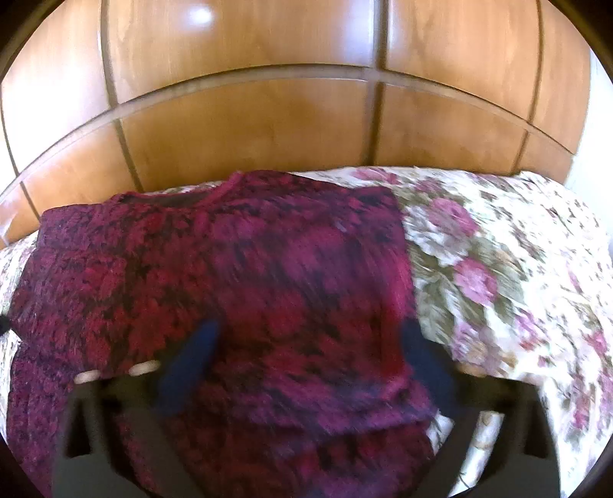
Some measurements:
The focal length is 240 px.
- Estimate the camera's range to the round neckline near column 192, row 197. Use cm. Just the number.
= 21
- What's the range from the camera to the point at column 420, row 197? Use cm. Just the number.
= 25
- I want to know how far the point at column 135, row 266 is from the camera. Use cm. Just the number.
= 16
